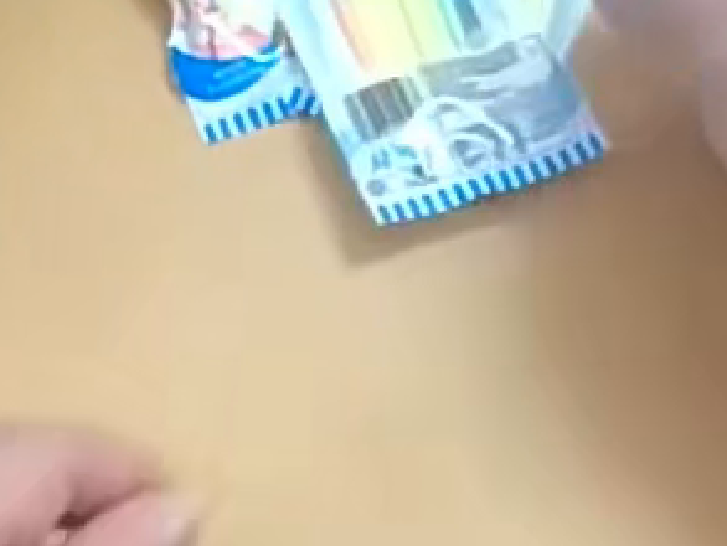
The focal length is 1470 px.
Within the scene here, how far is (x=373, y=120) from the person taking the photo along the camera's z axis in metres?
0.40

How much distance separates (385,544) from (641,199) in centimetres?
11.2

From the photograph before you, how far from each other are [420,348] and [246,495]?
0.197 feet

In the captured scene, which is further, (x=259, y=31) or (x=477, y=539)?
(x=259, y=31)

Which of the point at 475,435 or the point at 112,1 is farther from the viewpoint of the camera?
the point at 112,1

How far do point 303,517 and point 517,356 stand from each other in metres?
0.07

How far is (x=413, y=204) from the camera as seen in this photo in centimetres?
38.8

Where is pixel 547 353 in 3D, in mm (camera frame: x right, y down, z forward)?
(47, 21, 387)

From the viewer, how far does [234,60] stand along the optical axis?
0.41m

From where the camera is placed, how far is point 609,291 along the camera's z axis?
389mm

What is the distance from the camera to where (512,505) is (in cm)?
37.5

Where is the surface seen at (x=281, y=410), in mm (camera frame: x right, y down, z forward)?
(-21, 36, 380)

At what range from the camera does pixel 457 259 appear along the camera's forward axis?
0.39 m

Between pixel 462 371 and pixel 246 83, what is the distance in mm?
100

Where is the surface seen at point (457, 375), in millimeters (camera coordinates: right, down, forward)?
(24, 27, 386)

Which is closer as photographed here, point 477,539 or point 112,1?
point 477,539

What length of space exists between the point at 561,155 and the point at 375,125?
50 millimetres

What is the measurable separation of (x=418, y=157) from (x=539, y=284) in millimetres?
46

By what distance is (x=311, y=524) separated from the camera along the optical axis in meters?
0.37

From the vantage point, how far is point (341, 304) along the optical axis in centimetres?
38.9

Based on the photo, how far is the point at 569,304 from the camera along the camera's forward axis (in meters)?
0.39
